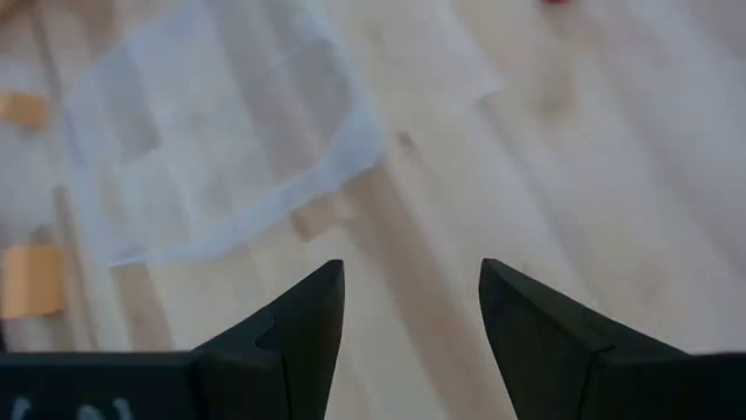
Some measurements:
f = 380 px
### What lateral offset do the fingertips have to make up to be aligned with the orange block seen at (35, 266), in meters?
Estimate: 0.321m left.

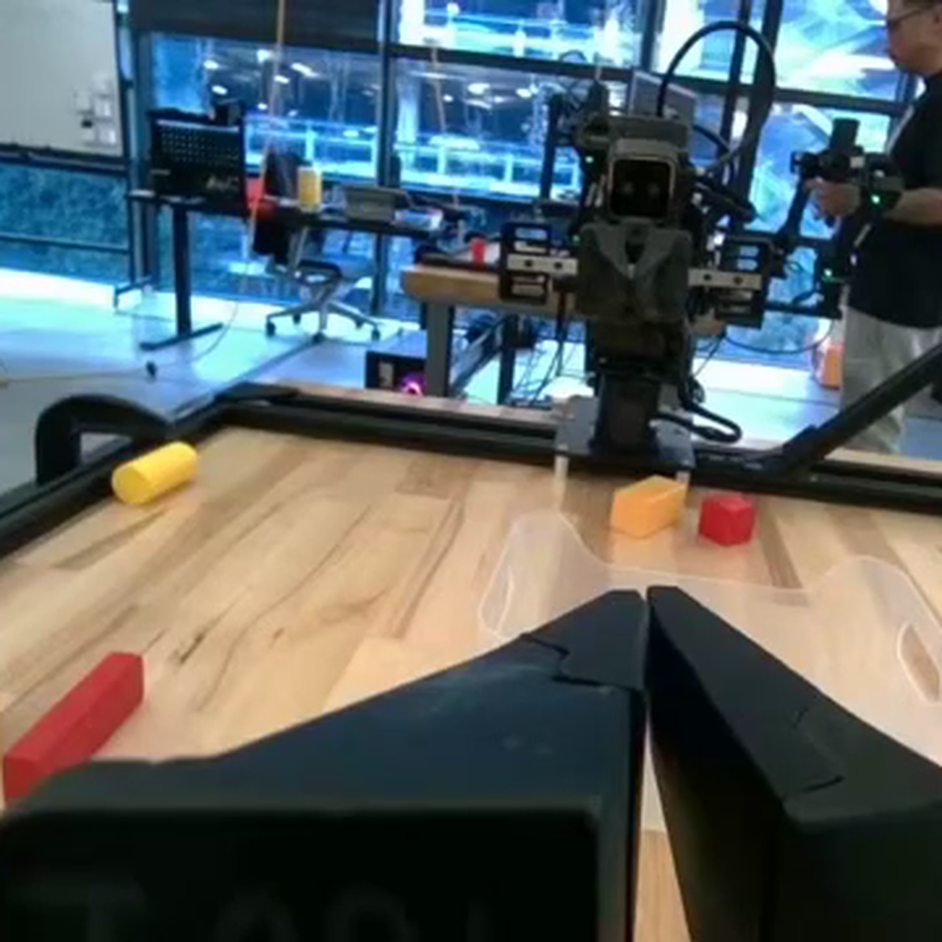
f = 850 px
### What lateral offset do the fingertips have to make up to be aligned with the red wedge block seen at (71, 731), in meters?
Estimate: 0.203m left.

